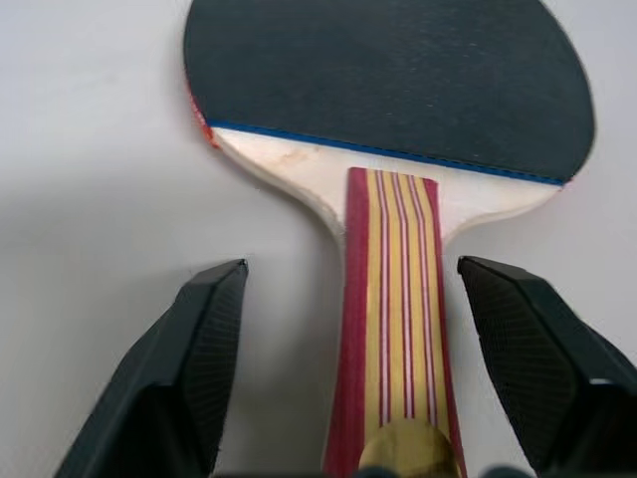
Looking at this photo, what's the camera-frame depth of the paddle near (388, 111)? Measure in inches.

4.9 inches

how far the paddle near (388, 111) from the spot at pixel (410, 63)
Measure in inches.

1.0 inches

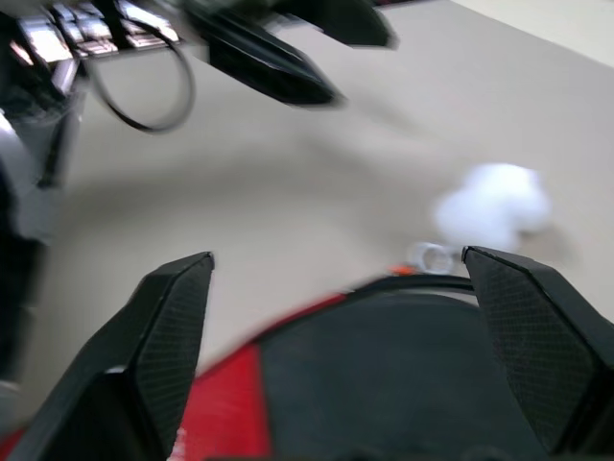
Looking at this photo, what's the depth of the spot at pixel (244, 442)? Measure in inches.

6.2 inches

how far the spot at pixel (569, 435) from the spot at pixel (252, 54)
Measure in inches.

6.7 inches

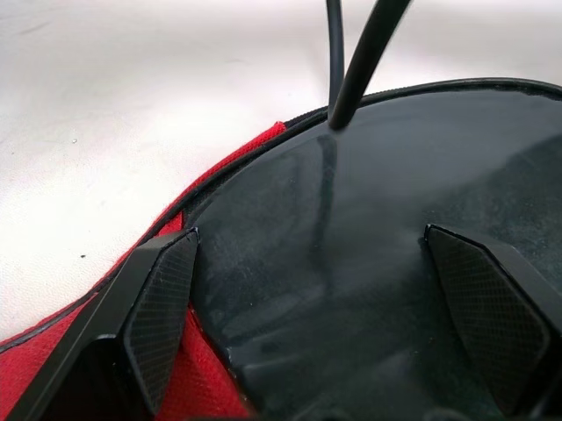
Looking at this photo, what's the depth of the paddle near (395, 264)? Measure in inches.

3.9 inches

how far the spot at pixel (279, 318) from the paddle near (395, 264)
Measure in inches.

1.5 inches

